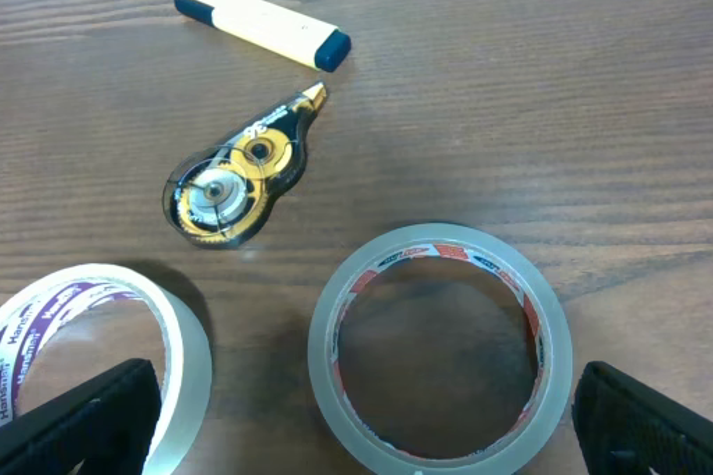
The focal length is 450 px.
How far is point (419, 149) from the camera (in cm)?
21.4
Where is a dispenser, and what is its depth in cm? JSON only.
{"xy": [237, 183], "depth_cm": 20.5}
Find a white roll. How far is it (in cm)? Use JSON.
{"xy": [96, 283], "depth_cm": 18.1}
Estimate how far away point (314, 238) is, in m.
0.20
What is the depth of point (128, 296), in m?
0.20
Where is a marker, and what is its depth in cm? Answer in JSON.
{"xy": [263, 20], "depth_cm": 25.0}
